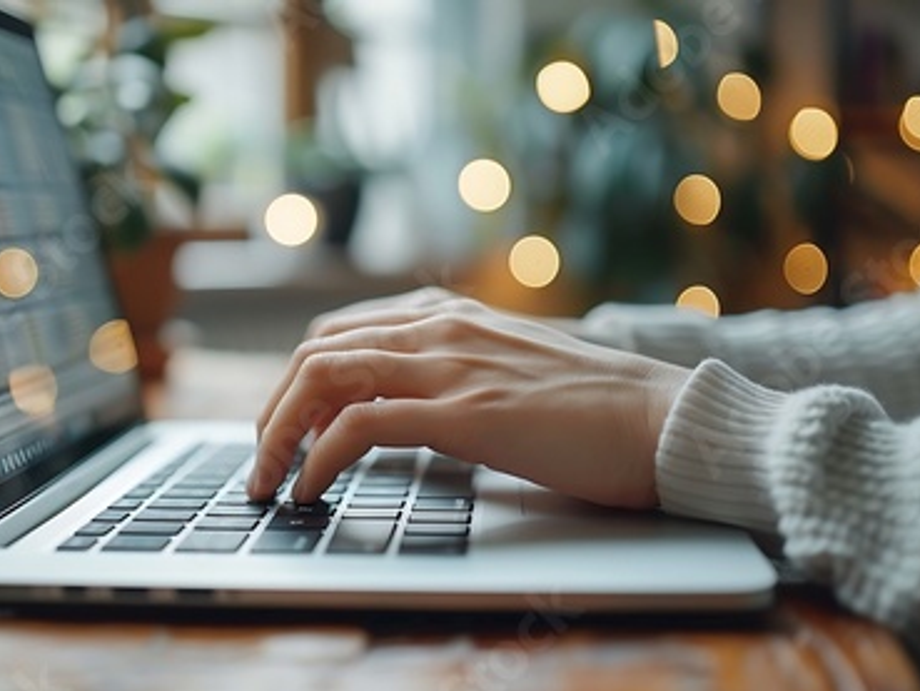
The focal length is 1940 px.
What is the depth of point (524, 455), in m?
0.557
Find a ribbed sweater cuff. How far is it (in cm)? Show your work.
Pixel: (719, 450)
Edges: (716, 520), (721, 362)
Span in pixels = √((721 − 716)² + (520 − 362)²) = 158 px
True span ≈ 4.4 cm
Distance from the camera = focal length × true span / span in pixels = 1940 × 4.4 / 158 = 54.0 cm
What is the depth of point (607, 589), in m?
0.486
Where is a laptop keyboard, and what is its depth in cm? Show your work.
Pixel: (282, 525)
Edges: (63, 545), (472, 505)
Span in pixels = √((472 − 63)² + (545 − 505)²) = 411 px
True span ≈ 11.9 cm
Distance from the camera = focal length × true span / span in pixels = 1940 × 11.9 / 411 = 56.2 cm
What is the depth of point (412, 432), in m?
0.565
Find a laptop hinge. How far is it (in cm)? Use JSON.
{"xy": [61, 492], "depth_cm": 60.2}
